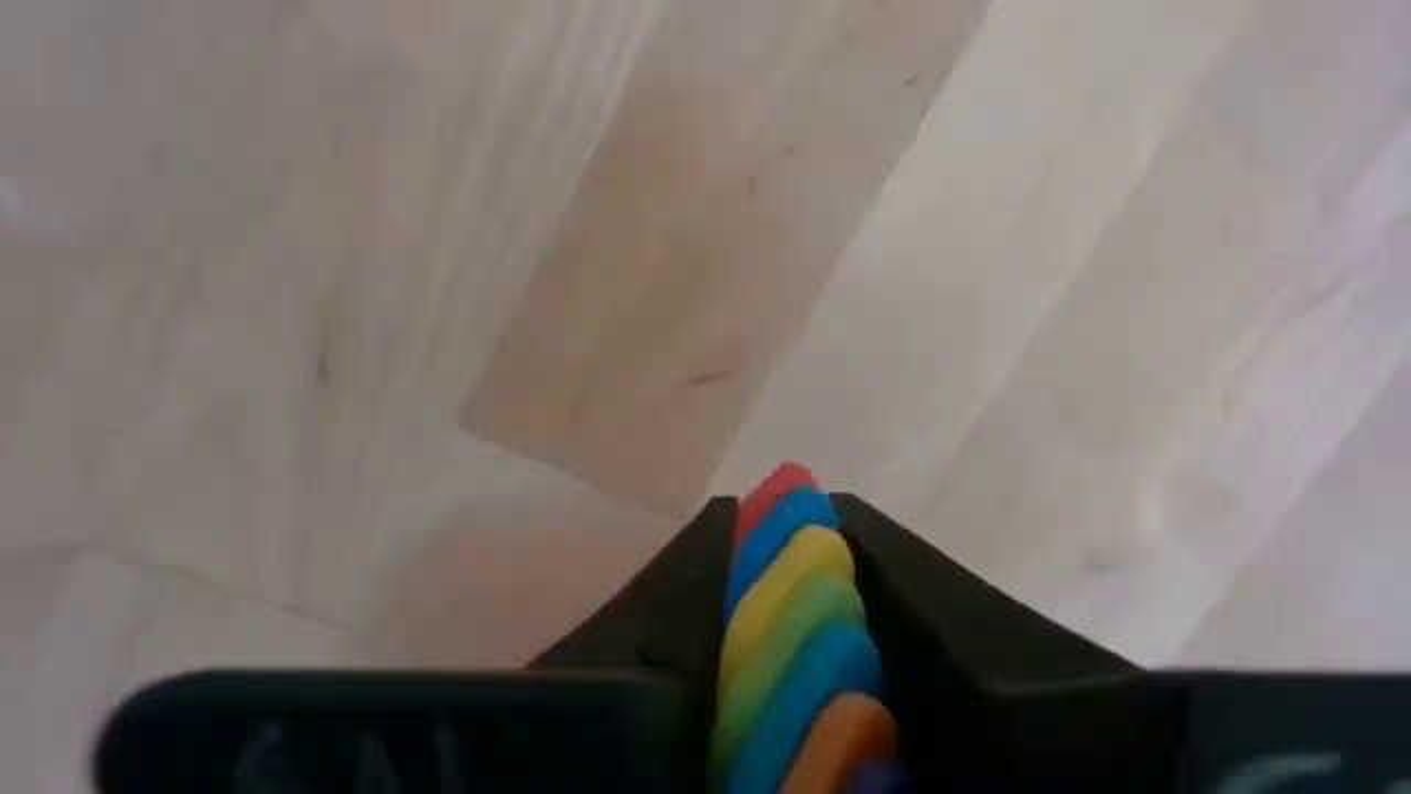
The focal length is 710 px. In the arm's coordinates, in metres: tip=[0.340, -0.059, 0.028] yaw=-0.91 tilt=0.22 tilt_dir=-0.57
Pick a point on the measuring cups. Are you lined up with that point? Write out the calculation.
Measuring cups: at (799, 629)
Where the gripper would land: (726, 447)
Offset right in the picture ≈ -0.008 m, ignoring height (the point only appears right of the landing spot because of the viewpoint)
Offset up in the picture ≈ 0.003 m
Picture right, in the arm's axes = (cos(yaw), sin(yaw)) = (cos(-0.91), sin(-0.91)) = (0.614, -0.790)
Picture up, in the arm's axes = (-sin(yaw), cos(yaw)) = (0.790, 0.614)
Move = offset right · picture right + offset up · picture up = -0.008 · (0.614, -0.790) + 0.003 · (0.790, 0.614) = (-0.003, 0.008) m
Goal = tip + move = (0.340, -0.059) + (-0.003, 0.008) = (0.337, -0.051) m
Length of the move = √((-0.003)² + 0.008²) = 0.009 m
Lined up (within 0.02 m)? 0.009 < 0.02, so yes
